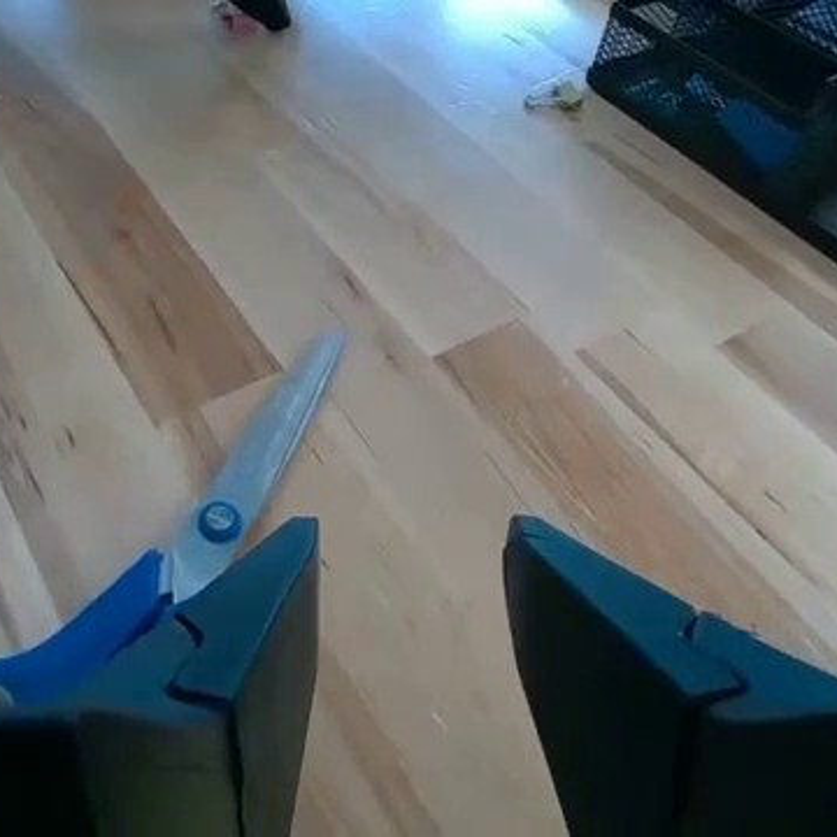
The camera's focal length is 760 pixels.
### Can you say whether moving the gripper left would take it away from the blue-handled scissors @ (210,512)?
No.

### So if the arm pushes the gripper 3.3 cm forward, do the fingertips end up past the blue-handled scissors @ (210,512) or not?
No.

